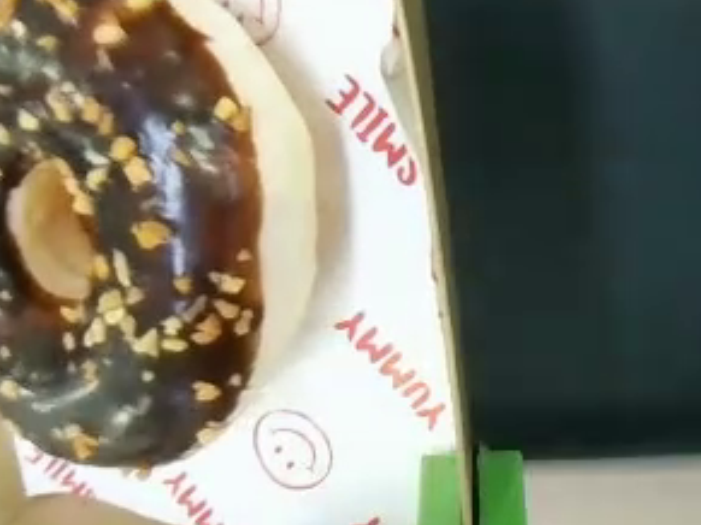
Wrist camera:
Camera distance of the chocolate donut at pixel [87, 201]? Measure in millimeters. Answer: The chocolate donut at pixel [87, 201] sits about 140 millimeters away.
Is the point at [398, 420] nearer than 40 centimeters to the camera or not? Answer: yes
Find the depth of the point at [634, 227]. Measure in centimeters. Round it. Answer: Maybe 23 centimeters.
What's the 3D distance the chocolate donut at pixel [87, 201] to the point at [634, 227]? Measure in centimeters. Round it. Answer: They're about 15 centimeters apart.
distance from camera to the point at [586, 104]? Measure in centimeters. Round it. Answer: Maybe 22 centimeters.
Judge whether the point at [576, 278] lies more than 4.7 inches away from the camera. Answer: yes
